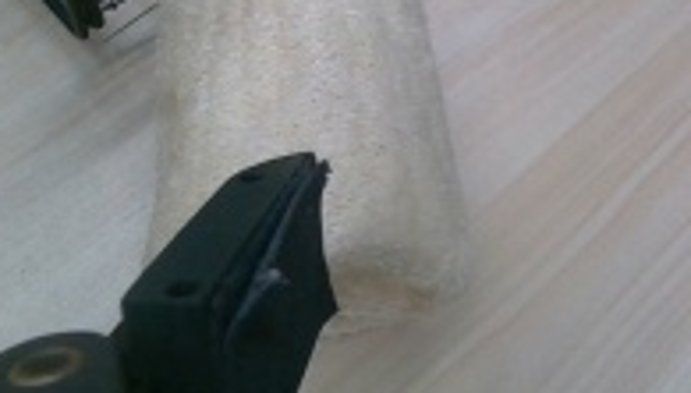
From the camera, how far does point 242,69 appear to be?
151 millimetres

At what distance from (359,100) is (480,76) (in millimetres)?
84

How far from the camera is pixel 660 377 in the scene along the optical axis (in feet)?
0.68

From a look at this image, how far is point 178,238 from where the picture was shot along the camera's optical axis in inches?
3.36

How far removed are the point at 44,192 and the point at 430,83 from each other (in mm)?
98

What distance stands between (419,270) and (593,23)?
12.7cm

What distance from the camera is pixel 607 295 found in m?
0.21

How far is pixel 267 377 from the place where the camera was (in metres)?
0.08

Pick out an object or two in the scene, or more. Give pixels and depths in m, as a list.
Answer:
- sponge [302,111]: 0.146 m

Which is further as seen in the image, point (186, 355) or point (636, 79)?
point (636, 79)

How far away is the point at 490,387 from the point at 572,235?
0.160 ft

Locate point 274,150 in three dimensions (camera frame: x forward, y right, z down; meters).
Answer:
(0.144, -0.012, -0.009)

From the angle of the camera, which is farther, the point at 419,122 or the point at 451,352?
the point at 451,352

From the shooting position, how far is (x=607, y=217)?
0.22m

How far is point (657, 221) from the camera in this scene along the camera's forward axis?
218 millimetres

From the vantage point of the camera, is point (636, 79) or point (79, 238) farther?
point (636, 79)

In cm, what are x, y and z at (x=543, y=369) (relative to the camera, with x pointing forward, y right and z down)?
(20.3, 5.3, 4.7)

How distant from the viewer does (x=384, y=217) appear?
0.14 metres
